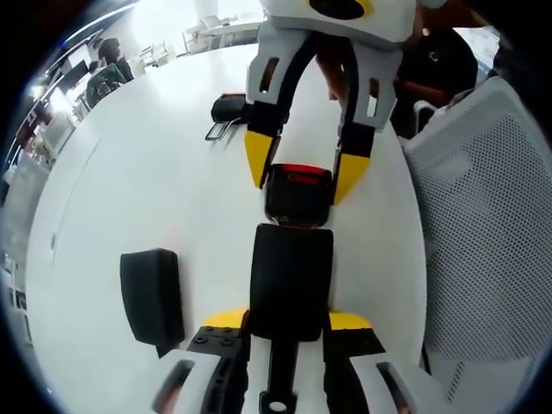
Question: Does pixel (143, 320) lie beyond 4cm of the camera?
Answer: Yes.

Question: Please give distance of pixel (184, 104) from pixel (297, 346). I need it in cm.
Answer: Roughly 34.0cm.

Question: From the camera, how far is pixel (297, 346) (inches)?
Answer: Roughly 3.7in.

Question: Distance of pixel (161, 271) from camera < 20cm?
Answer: Yes.

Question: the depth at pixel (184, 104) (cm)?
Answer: Roughly 24.4cm.

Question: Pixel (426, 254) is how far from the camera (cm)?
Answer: Roughly 14.5cm.

